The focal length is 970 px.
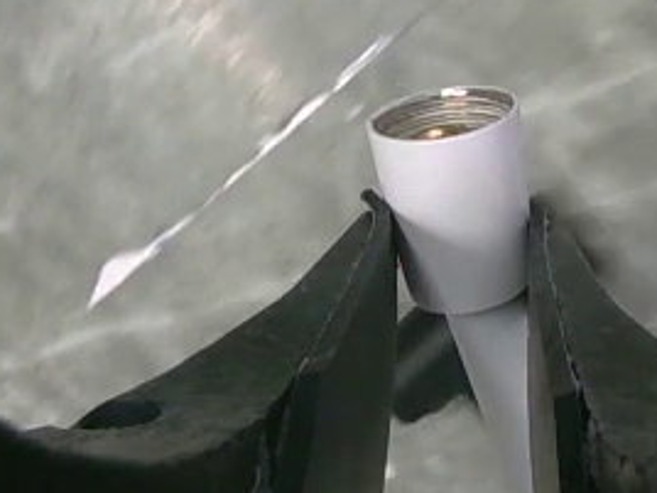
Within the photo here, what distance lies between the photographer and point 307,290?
114 mm

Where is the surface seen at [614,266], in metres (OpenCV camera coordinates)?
(0.074, 0.005, 0.244)

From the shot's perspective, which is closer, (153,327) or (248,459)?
(248,459)

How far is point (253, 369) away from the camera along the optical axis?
9.2cm

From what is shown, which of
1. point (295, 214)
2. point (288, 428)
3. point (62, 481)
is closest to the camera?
point (62, 481)

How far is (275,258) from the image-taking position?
0.867 feet

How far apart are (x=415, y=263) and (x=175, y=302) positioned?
0.141m

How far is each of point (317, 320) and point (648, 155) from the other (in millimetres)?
157

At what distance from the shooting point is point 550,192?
243 millimetres

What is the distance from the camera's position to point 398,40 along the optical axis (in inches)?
9.56

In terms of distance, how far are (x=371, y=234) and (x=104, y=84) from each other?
0.150 meters

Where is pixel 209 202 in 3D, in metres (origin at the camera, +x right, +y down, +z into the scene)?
(-0.031, -0.012, 0.265)

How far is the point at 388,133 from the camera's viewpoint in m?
0.140

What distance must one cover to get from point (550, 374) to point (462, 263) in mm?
53

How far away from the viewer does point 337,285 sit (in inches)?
4.52

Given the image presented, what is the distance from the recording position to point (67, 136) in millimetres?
269

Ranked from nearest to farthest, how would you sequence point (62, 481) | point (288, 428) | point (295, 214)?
1. point (62, 481)
2. point (288, 428)
3. point (295, 214)

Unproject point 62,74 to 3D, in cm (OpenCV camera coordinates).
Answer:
(-6.9, -4.6, 26.6)

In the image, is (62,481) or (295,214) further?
(295,214)

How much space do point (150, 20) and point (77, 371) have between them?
9.9cm

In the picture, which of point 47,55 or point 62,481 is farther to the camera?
point 47,55

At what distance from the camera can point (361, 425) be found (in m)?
0.108

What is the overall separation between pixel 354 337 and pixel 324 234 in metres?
0.156
